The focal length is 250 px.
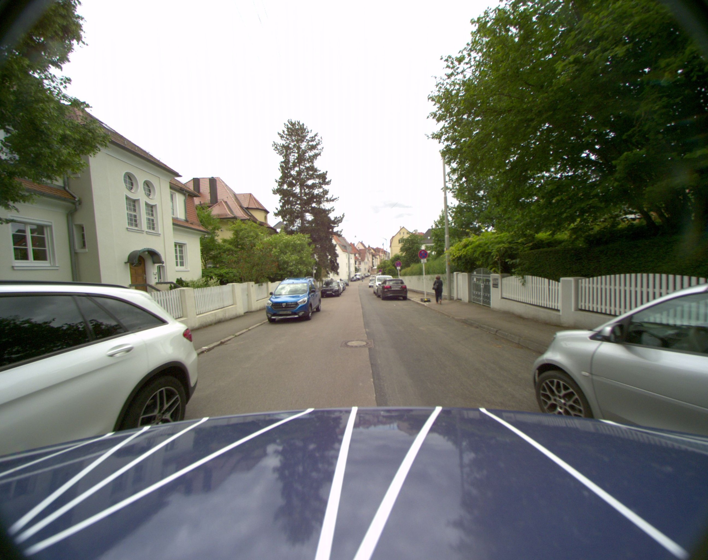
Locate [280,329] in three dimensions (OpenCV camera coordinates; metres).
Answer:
(-2.71, 1.70, 9.00)

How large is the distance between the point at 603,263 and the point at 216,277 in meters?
21.3

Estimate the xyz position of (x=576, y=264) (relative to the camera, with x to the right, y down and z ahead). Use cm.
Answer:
(614, -51, 691)

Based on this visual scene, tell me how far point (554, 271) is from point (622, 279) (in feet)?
6.45

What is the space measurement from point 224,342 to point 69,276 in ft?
28.1

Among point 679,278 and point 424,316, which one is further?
point 424,316

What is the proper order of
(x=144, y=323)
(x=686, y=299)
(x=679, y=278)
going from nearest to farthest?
(x=144, y=323) < (x=686, y=299) < (x=679, y=278)

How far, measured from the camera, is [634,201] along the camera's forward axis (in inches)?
271

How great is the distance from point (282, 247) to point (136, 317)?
19.4m

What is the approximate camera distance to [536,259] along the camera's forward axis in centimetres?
842

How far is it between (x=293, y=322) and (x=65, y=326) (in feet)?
28.5

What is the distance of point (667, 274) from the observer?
4882 millimetres

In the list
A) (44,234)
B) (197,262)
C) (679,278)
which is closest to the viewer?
(679,278)

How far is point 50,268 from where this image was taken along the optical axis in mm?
9624

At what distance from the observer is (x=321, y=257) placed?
32183mm

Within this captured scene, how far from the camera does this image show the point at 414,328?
29.2ft

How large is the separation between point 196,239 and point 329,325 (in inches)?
579

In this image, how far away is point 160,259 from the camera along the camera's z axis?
13.3 meters

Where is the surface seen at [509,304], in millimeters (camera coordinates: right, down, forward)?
(5883, 812, 9464)

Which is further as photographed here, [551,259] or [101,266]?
[101,266]

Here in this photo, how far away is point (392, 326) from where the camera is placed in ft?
29.8

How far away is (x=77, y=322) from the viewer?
6.33ft
